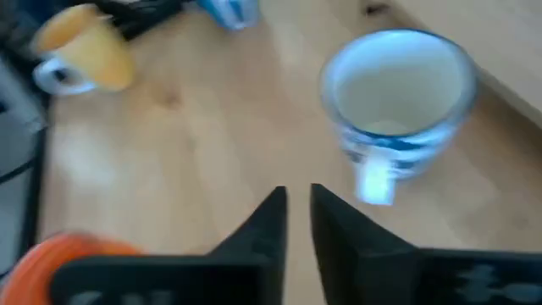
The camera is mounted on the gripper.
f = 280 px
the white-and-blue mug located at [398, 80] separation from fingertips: 13.1cm
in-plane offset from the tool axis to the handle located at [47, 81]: Left 32.8cm; up 1.4cm
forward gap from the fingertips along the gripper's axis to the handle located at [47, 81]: 30.2cm
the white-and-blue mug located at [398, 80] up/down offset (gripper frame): Up 3.6cm
